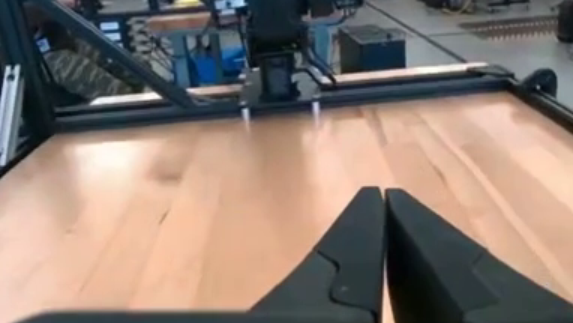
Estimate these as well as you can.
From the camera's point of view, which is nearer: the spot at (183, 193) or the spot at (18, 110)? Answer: the spot at (183, 193)
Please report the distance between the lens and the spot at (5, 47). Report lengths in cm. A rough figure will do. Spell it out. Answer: seventy-three centimetres
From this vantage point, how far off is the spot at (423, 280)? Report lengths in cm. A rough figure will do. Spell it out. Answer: seven centimetres
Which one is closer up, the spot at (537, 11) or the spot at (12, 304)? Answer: the spot at (12, 304)
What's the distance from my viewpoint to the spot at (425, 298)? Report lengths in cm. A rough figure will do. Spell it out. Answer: seven centimetres
